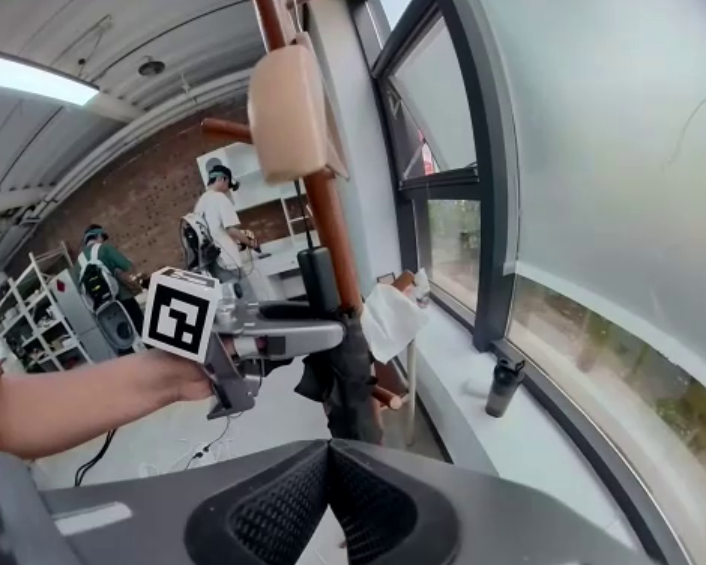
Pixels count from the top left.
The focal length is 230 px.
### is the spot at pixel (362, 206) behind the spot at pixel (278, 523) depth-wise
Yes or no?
Yes

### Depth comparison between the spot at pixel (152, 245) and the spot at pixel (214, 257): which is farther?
The spot at pixel (152, 245)

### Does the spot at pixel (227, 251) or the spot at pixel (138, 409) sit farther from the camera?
The spot at pixel (227, 251)

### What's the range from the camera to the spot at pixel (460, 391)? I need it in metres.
Approximately 0.77 meters

